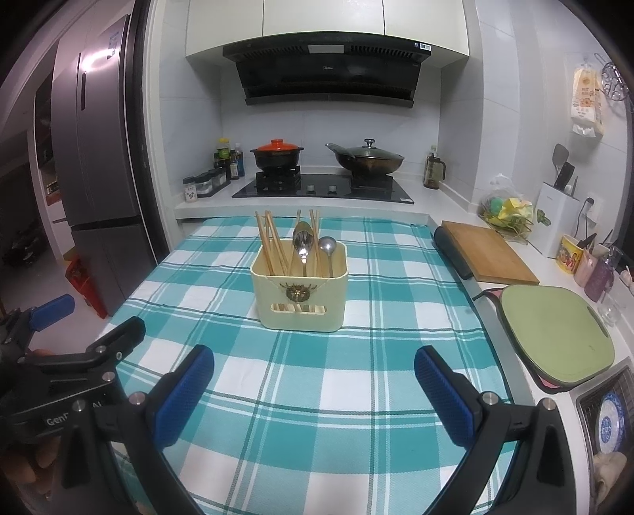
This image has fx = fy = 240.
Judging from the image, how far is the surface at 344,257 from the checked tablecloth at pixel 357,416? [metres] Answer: about 0.272m
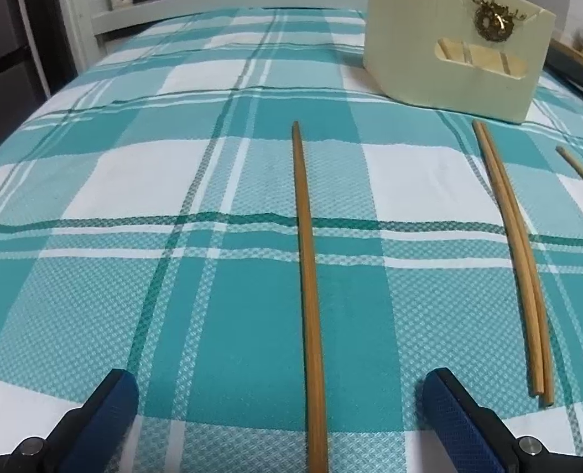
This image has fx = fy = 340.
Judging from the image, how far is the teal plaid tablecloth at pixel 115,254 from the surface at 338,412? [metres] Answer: about 0.120m
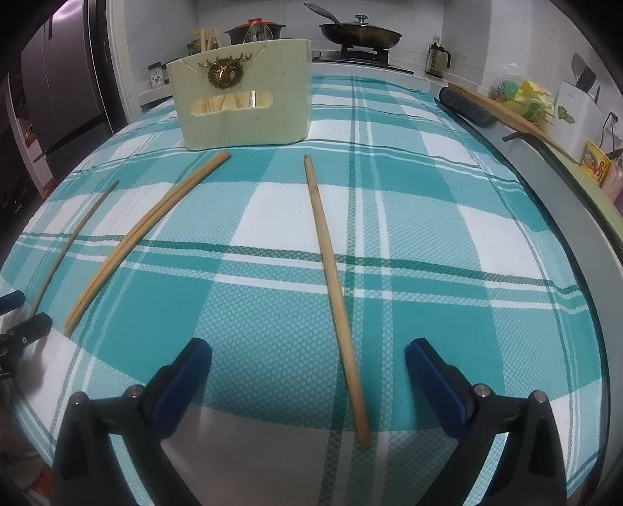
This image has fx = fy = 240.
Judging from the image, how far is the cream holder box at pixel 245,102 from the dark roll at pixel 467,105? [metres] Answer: about 0.438m
